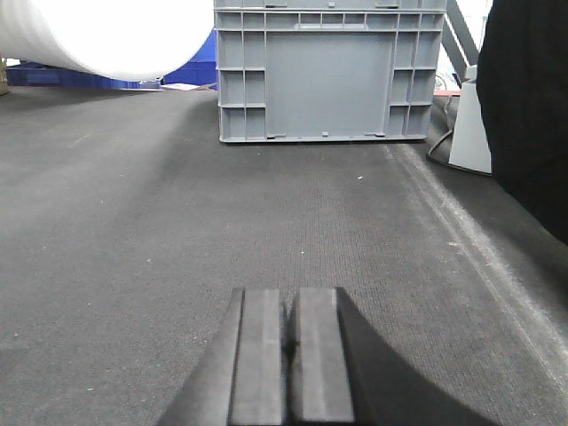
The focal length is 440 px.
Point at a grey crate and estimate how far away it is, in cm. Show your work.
Position in the image: (308, 75)
Edge pixels: (219, 76), (434, 76)
Apparent size = 434 - 219 = 215 px
True size ≈ 37.7 cm
Depth = focal length * true size / apparent size = 440 * 37.7 / 215 = 77.2 cm
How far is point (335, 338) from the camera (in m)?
0.089
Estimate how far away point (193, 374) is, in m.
0.082
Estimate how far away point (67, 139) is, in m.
0.839
